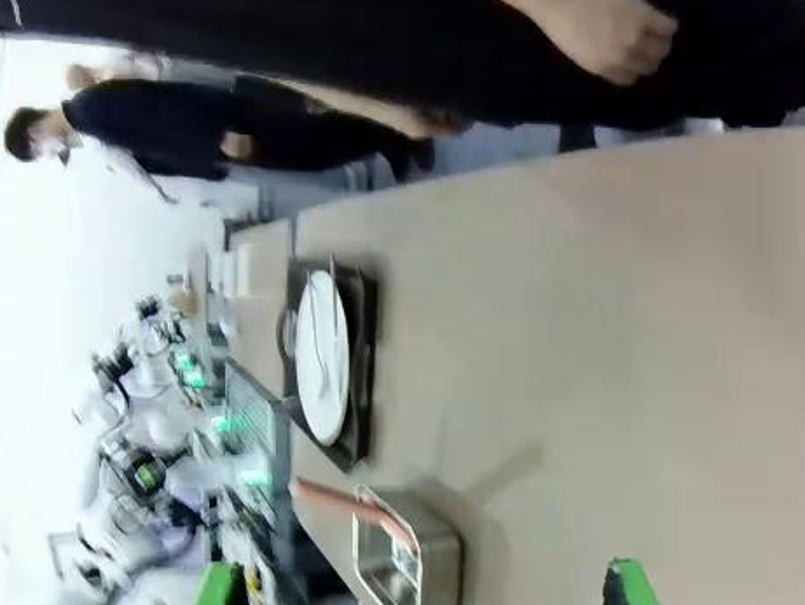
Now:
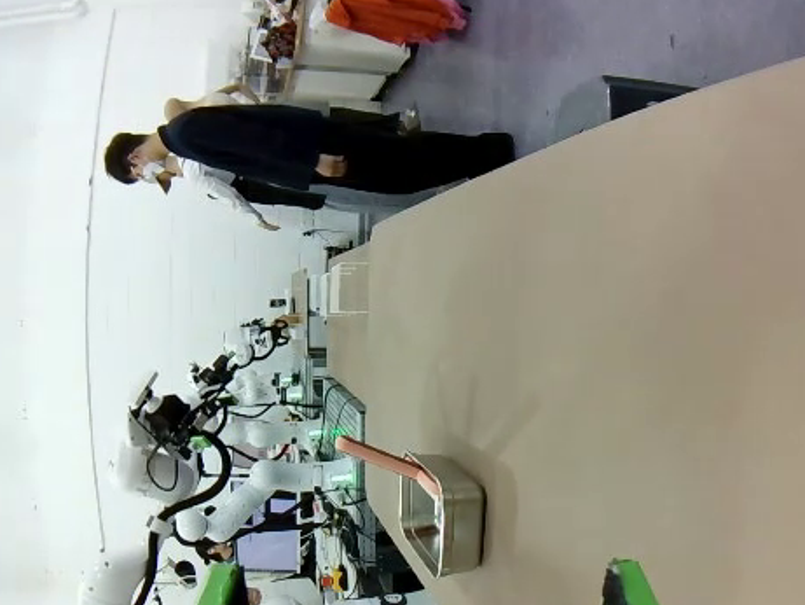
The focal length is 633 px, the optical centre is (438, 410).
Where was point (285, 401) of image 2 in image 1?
[183, 383]
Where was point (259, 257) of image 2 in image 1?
[157, 234]
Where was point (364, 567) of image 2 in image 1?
[280, 571]
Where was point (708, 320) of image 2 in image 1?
[799, 406]
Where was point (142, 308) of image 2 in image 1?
[36, 288]
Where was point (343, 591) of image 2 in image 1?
[258, 596]
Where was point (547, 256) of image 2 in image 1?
[560, 287]
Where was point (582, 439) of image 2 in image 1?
[608, 508]
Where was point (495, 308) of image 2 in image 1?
[479, 336]
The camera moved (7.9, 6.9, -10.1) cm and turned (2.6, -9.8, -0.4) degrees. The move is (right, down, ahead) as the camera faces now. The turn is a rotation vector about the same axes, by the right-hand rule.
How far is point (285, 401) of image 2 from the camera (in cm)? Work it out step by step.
In image 1: (183, 383)
Lens distortion: too large to triangulate
Depth by eye ≈ 399.1 cm
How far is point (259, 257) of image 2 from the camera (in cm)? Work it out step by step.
In image 1: (157, 234)
Lens distortion: too large to triangulate
Depth by eye ≈ 479.8 cm
